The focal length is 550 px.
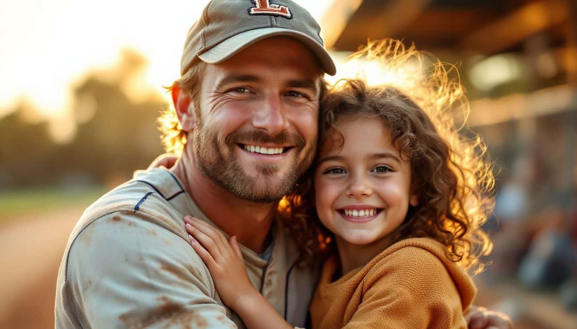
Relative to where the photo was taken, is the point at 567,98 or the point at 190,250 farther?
the point at 567,98

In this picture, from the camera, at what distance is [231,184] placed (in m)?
2.24

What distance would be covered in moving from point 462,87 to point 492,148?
5.50 meters

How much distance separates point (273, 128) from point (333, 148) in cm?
36

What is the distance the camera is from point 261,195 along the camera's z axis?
223 centimetres

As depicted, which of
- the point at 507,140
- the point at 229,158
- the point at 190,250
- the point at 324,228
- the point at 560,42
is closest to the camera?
the point at 190,250

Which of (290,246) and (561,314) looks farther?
(561,314)

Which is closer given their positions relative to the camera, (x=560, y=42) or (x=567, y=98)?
(x=567, y=98)

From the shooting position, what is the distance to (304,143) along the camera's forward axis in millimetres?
2355

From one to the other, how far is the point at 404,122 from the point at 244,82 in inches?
30.5

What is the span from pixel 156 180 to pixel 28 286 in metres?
11.6

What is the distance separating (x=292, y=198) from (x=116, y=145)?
2147 inches

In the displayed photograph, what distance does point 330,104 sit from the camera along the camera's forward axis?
8.37ft

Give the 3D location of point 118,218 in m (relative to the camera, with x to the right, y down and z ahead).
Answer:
(-0.55, 0.17, 1.79)

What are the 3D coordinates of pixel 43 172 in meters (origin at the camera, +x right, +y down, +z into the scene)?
(-21.13, 0.67, 47.90)

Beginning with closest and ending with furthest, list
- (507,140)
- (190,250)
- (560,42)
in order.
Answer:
(190,250)
(507,140)
(560,42)

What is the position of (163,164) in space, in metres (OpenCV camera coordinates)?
(-0.62, 0.00, 2.74)

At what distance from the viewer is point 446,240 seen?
2.53m

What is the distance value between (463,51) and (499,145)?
2.51m

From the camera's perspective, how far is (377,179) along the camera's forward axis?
95.6 inches

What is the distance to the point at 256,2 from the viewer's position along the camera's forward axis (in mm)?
2262

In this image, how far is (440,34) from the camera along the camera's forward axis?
901cm

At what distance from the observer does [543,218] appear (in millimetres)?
6744
